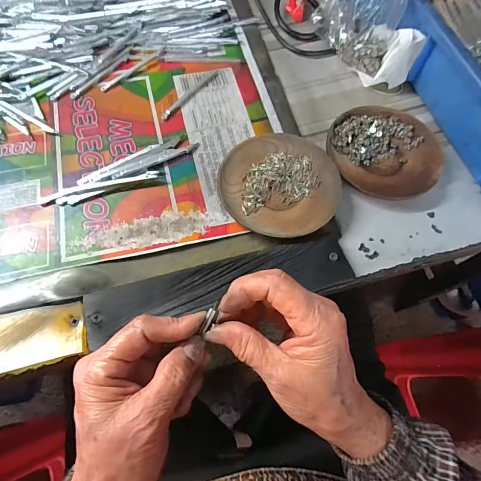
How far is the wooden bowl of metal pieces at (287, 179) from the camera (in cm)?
33.4
